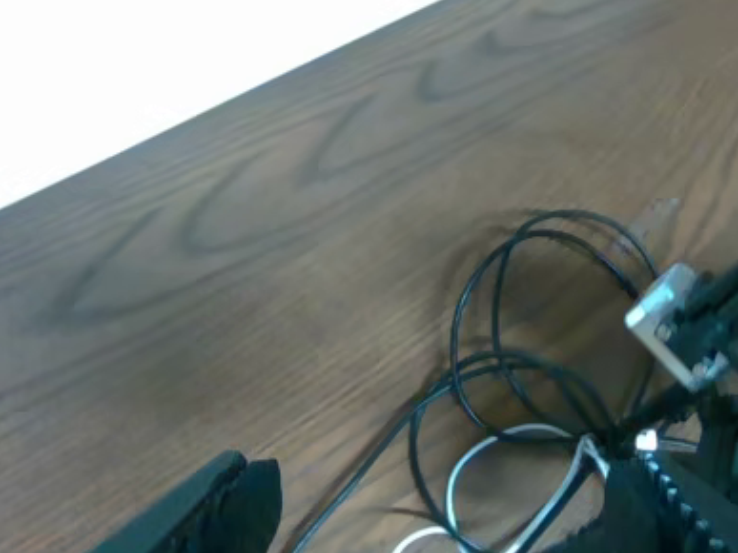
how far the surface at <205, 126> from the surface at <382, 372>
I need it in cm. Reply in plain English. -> The surface at <382, 372> lies at a distance from the surface at <205, 126> of about 25.4 cm.
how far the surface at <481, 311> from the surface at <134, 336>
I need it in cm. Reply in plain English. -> The surface at <134, 336> lies at a distance from the surface at <481, 311> of about 23.4 cm.
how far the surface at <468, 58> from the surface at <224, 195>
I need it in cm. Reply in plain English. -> The surface at <224, 195> lies at a distance from the surface at <468, 58> of about 26.1 cm.
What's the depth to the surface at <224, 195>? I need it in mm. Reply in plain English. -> From the viewpoint of this photo, the surface at <224, 195> is 485 mm away.
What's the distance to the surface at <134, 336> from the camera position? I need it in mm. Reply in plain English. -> From where the picture was taken, the surface at <134, 336> is about 427 mm away.
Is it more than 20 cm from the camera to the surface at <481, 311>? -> Yes
